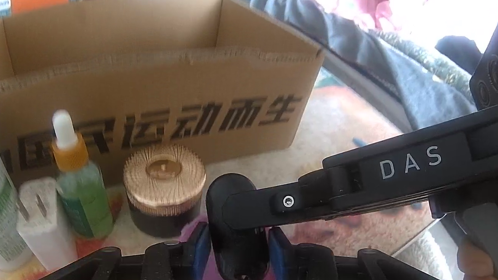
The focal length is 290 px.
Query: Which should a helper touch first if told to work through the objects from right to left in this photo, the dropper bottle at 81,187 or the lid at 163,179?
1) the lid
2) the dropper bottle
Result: 1) the lid
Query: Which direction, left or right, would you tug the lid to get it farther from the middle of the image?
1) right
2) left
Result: 2) left
